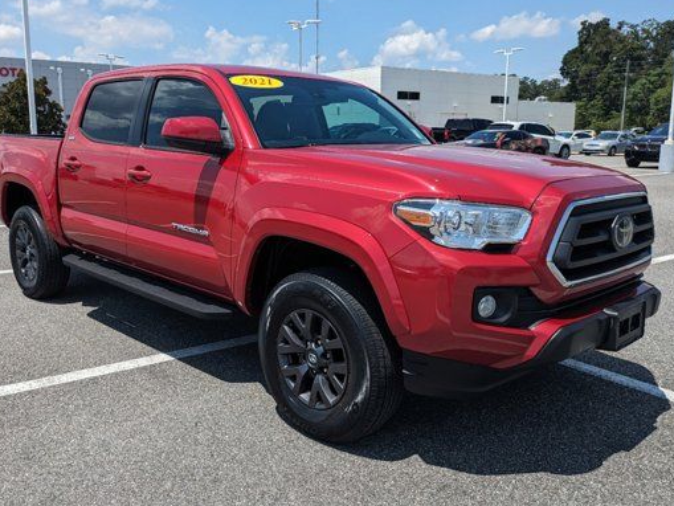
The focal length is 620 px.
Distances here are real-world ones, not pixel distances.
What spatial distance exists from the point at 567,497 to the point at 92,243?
3727mm

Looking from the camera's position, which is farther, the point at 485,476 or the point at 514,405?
the point at 514,405

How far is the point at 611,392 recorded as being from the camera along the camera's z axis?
3951 millimetres

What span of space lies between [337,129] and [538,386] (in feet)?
6.97

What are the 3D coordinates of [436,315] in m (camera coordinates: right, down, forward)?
(0.42, 0.27, 2.71)

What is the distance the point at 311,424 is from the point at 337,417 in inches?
7.2

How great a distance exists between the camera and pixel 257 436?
3282 mm

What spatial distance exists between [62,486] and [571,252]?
8.26 ft

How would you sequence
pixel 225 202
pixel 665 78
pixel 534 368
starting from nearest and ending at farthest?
pixel 534 368 → pixel 225 202 → pixel 665 78

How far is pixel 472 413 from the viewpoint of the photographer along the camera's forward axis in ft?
12.0

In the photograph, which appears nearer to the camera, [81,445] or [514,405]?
[81,445]

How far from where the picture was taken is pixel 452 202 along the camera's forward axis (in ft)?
8.96

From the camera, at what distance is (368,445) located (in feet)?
10.6

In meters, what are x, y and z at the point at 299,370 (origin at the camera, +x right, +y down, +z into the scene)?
(-0.20, 0.62, 3.31)

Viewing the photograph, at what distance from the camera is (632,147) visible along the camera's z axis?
2416 centimetres

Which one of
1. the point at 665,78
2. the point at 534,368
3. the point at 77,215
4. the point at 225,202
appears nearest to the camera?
the point at 534,368

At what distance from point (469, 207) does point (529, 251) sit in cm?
32

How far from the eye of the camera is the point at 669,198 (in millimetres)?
14343

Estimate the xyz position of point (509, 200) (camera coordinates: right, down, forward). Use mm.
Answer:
(757, -232, 2778)

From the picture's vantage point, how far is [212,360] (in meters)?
4.31

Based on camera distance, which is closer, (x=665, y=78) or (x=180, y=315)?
(x=180, y=315)

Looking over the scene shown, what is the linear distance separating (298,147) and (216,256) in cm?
82

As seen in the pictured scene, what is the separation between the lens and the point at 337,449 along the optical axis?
3.20m
